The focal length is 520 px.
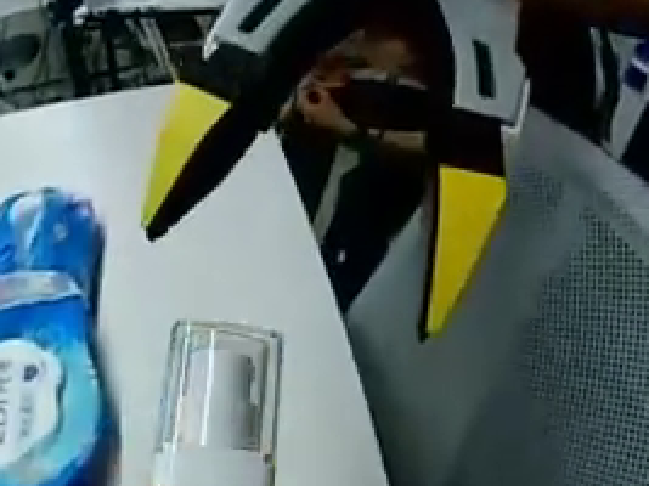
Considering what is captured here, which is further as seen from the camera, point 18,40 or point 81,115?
point 18,40

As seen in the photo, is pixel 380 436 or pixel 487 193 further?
pixel 380 436

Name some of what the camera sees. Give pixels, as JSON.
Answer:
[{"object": "white mesh chair", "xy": [645, 431]}]

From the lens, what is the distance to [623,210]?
0.236m

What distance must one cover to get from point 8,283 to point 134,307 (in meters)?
0.109

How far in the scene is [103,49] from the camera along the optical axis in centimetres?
208.0

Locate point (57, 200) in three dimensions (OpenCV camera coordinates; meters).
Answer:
(-0.238, -0.047, 0.423)

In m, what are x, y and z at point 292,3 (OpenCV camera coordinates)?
(-0.006, -0.082, 0.162)

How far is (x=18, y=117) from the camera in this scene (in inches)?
26.75

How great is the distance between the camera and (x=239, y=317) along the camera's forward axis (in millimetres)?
407

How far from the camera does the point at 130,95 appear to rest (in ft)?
2.362

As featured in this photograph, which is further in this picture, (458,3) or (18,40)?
(18,40)

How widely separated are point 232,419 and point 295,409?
0.841ft

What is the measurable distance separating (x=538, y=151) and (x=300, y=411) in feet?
0.774

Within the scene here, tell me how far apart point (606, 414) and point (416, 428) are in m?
0.147

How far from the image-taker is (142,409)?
33.3cm

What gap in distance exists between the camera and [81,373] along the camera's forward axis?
318 mm

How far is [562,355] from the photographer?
0.251 metres
